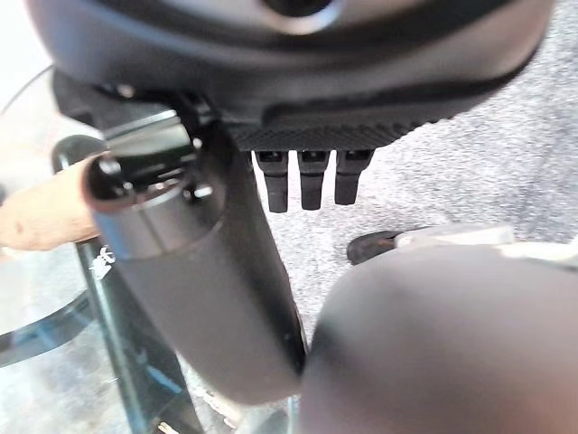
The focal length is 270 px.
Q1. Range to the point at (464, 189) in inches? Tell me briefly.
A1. About 20.6 inches.

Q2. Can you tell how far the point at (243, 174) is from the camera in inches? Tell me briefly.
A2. Close to 2.6 inches.

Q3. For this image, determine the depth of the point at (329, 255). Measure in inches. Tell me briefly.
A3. Estimated at 23.7 inches.

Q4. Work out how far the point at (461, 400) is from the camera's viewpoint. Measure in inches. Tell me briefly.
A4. About 2.4 inches.

